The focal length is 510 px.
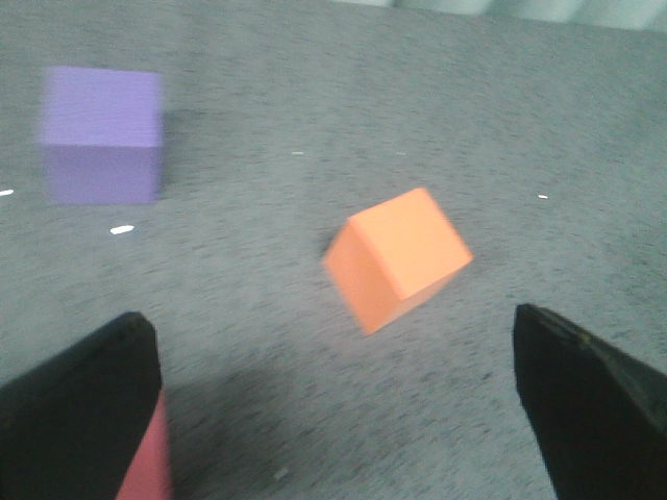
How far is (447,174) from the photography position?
1.420 ft

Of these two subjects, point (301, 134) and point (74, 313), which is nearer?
point (74, 313)

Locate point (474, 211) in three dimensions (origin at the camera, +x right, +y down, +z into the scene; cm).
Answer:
(11.5, -1.2, 41.9)

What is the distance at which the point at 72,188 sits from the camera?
1.018ft

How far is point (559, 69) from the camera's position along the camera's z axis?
1.862ft

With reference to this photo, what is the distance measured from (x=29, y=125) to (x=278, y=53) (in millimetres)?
208

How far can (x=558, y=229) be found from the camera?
0.43 meters

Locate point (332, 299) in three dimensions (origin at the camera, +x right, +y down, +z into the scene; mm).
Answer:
(-1, 49, 341)

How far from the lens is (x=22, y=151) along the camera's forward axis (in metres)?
0.33

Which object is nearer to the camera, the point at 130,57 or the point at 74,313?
the point at 74,313

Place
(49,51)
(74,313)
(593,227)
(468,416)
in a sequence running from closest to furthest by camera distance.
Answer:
(74,313), (468,416), (49,51), (593,227)

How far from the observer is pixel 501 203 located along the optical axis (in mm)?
433

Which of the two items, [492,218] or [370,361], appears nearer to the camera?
[370,361]

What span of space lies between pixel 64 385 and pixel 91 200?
0.28 m

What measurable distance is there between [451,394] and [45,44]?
384 mm

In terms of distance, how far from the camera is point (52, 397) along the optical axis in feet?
0.22

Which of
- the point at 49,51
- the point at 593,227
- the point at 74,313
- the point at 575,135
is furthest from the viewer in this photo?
the point at 575,135

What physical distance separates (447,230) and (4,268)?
25.9 cm

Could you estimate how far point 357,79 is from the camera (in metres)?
0.46

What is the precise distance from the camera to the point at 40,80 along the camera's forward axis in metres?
0.37

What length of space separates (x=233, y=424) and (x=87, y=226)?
0.494ft

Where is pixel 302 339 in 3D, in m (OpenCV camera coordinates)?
(-0.020, 0.071, 0.321)

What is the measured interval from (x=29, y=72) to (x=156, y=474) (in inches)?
11.82
